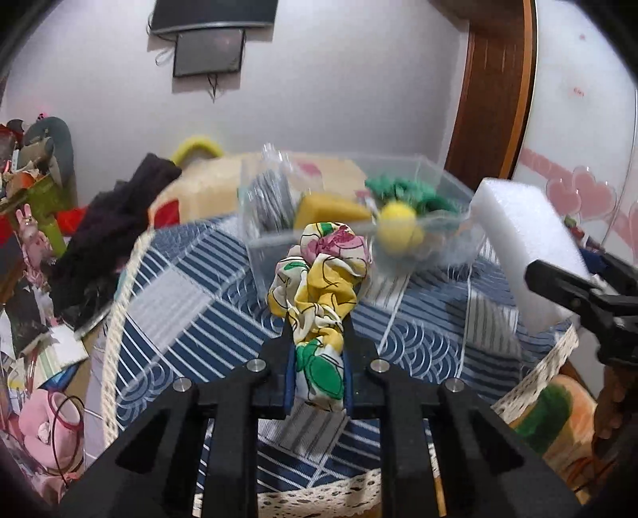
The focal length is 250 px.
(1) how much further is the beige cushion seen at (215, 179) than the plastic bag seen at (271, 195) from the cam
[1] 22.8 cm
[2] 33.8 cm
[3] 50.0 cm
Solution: 2
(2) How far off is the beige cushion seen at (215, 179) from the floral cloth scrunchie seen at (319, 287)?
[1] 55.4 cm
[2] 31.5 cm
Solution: 1
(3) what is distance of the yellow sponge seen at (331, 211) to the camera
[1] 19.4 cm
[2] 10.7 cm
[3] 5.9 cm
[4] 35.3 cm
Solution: 1
